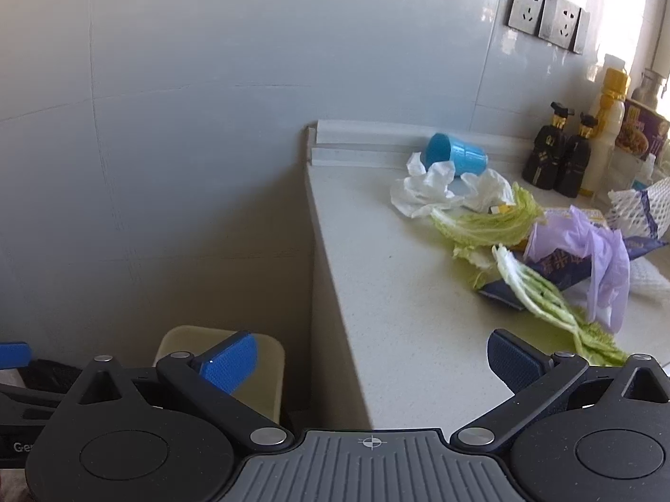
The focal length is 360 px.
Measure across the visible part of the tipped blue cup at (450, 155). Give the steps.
True size ≈ 9.5 cm
Endpoints: (424, 148), (487, 165)
Size in the image = sqrt((487 - 424)^2 + (165 - 148)^2) = 65 px
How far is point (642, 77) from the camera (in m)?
0.48
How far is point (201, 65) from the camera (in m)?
0.37
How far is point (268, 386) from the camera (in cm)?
49.3
